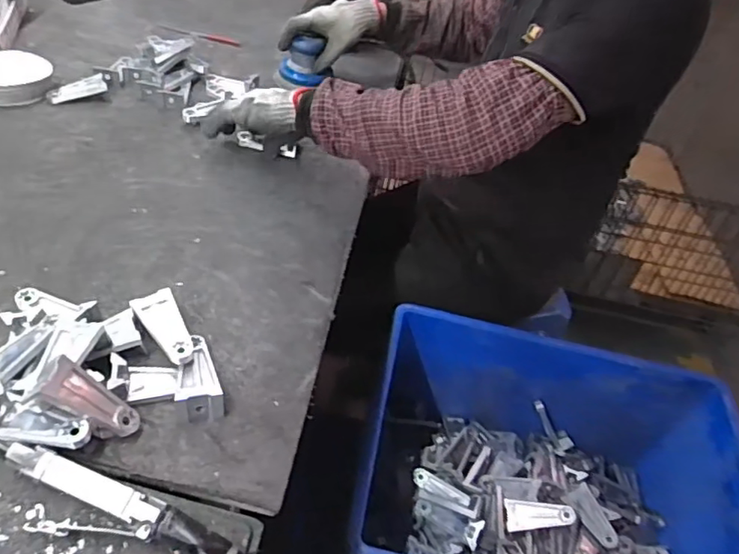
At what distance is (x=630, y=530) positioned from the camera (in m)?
0.960

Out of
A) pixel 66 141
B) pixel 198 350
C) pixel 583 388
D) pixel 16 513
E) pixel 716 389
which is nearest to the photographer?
pixel 16 513

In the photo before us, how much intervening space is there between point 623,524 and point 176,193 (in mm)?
862

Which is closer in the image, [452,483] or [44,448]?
[44,448]

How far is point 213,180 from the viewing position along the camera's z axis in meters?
0.819

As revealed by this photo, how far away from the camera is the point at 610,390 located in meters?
1.010

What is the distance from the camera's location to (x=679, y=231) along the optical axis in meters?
1.599

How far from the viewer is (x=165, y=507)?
46.1cm

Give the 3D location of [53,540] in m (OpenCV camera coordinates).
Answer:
(-0.257, 0.214, 0.450)

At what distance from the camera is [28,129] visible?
2.722ft

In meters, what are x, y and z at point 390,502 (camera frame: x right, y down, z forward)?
(0.031, 0.353, 0.911)

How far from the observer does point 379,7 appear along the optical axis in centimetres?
102.1

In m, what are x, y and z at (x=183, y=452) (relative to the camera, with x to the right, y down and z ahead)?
(-0.169, 0.159, 0.514)

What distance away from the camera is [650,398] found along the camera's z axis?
0.963 metres

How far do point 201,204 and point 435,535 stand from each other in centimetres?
59.0

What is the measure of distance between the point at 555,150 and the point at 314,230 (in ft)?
1.094

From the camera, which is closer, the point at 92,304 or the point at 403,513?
the point at 92,304

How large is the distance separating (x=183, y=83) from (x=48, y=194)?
352 millimetres

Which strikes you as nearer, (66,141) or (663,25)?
(663,25)

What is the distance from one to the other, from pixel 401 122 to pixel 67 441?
0.480 m

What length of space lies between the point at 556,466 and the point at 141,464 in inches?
27.21

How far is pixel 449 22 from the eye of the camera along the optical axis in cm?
106.3

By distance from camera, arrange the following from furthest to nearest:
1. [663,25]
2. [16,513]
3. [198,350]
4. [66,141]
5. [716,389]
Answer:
[716,389] → [66,141] → [663,25] → [198,350] → [16,513]
